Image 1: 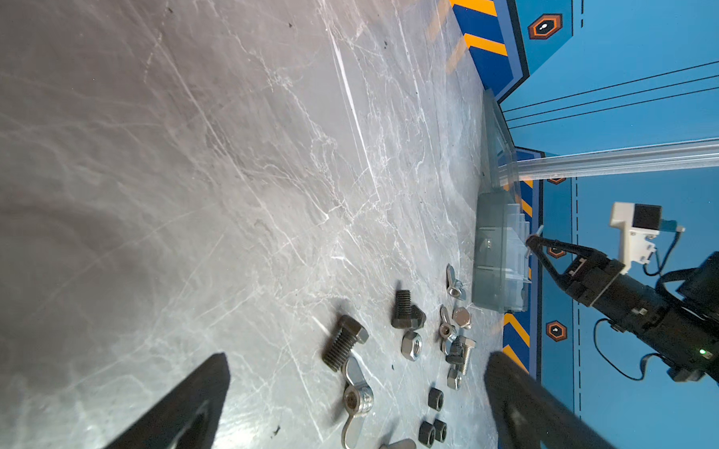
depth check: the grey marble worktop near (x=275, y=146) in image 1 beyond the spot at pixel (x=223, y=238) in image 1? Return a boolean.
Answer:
true
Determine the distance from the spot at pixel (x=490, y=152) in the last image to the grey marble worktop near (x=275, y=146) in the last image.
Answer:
The spot at pixel (x=490, y=152) in the last image and the grey marble worktop near (x=275, y=146) in the last image are 19.5 inches apart.
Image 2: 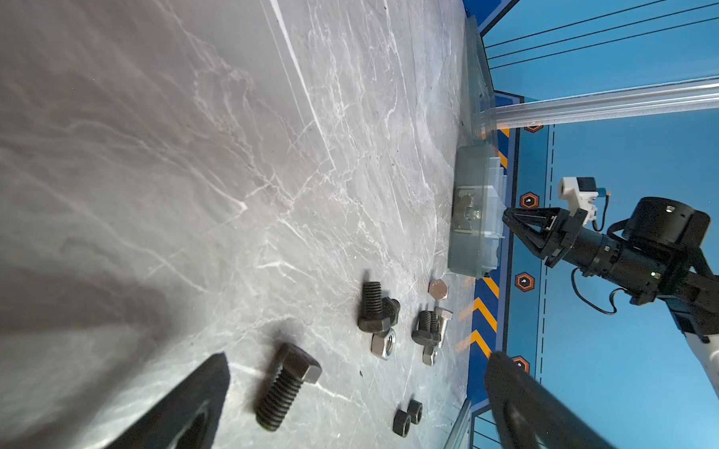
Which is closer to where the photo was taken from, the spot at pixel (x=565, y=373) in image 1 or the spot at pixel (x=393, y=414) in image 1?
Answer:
Out of the spot at pixel (x=565, y=373) in image 1 and the spot at pixel (x=393, y=414) in image 1, closest to the camera is the spot at pixel (x=393, y=414) in image 1.
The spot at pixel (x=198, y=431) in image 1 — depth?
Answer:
The spot at pixel (x=198, y=431) in image 1 is at a depth of 3.3 inches.
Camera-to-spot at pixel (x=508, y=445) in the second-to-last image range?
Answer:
Measured from the camera, the spot at pixel (x=508, y=445) in the second-to-last image is 3.5 inches away.
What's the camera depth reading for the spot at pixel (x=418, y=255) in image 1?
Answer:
The depth of the spot at pixel (x=418, y=255) in image 1 is 12.4 inches.
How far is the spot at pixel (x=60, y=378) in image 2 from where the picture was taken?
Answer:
The spot at pixel (x=60, y=378) in image 2 appears at a camera distance of 3.1 inches.
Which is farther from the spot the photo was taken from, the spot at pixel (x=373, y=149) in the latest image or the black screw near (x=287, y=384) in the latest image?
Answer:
Between the spot at pixel (x=373, y=149) in the latest image and the black screw near (x=287, y=384) in the latest image, the object deeper in the scene is the spot at pixel (x=373, y=149) in the latest image.
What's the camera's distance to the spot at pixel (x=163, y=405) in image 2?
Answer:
The picture puts the spot at pixel (x=163, y=405) in image 2 at a depth of 2.8 inches.
